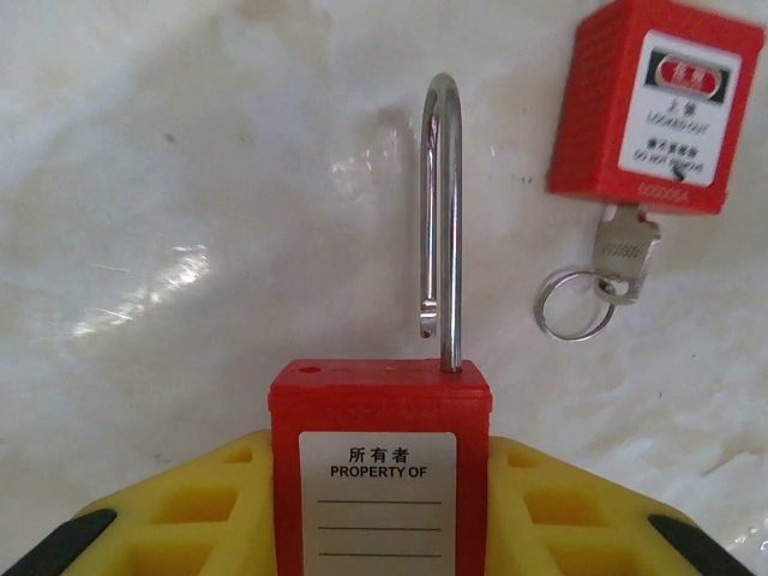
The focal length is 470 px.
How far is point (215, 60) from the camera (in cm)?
10.6
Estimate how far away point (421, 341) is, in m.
0.13
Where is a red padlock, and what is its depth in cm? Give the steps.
Pixel: (660, 83)
Opposite edges: (566, 87), (741, 121)
Size in the image = √((741 − 566)² + (121 − 87)²) = 178 px
Actual size ≈ 4.2 cm
Distance = focal length × actual size / size in the image = 470 × 4.2 / 178 = 11.1 cm
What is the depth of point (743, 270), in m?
0.15
